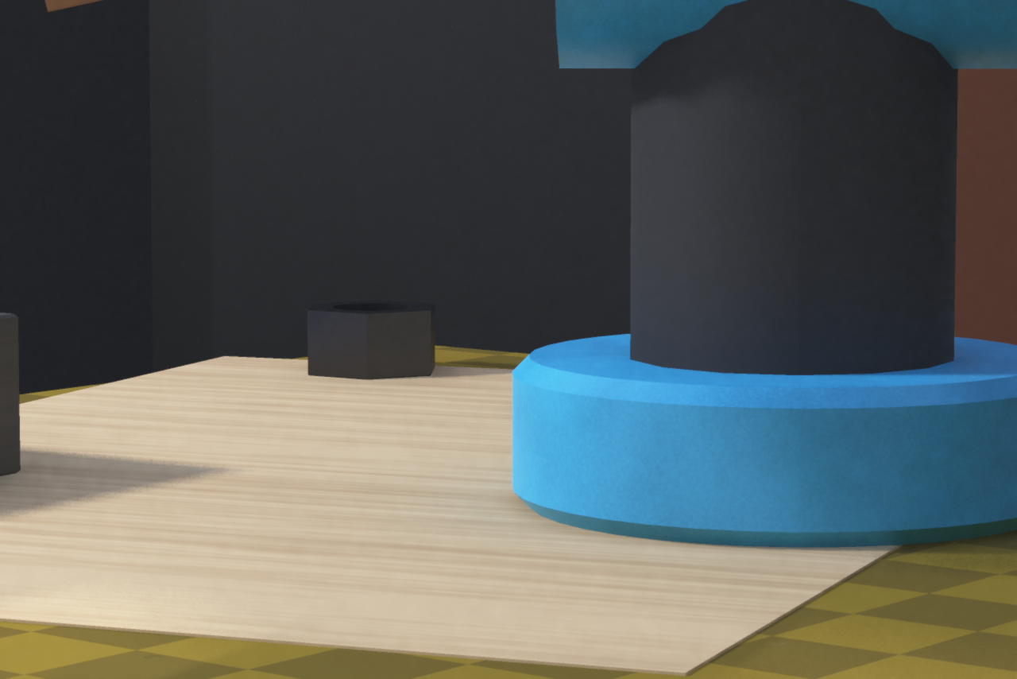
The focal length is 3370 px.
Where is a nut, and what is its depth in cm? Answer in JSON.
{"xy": [371, 339], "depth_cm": 103.8}
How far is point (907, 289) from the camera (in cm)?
76.1
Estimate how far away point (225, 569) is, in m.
0.708
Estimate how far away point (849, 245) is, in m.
0.753
